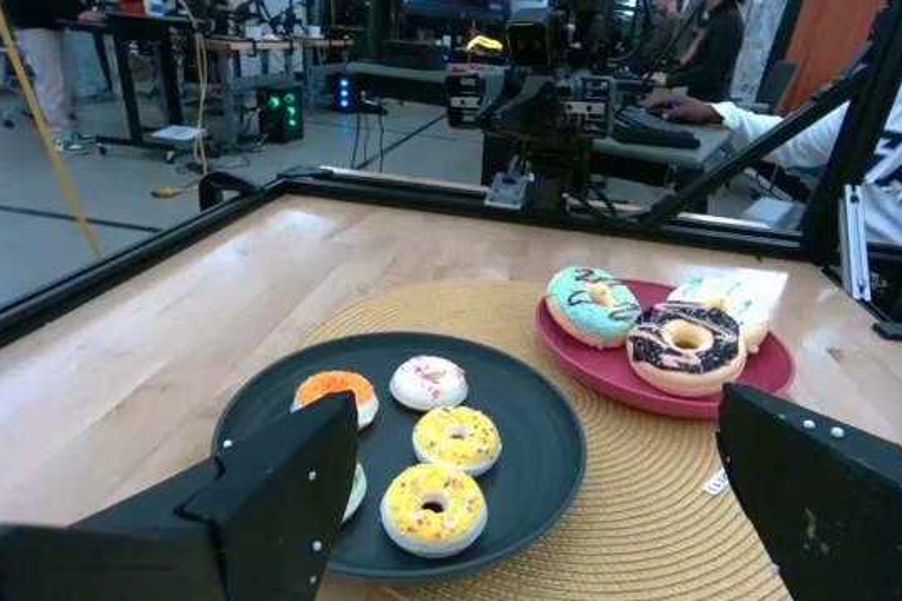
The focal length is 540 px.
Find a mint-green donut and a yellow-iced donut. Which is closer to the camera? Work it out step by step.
Mint-green donut: at (600, 319), depth ≈ 42.2 cm
Yellow-iced donut: at (455, 433), depth ≈ 30.0 cm
Comparison: 30.0 < 42.2
Closer: yellow-iced donut
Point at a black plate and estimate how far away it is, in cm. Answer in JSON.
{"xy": [530, 484], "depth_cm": 28.4}
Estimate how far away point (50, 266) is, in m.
2.292
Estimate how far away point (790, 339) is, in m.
0.499
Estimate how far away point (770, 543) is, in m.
0.088
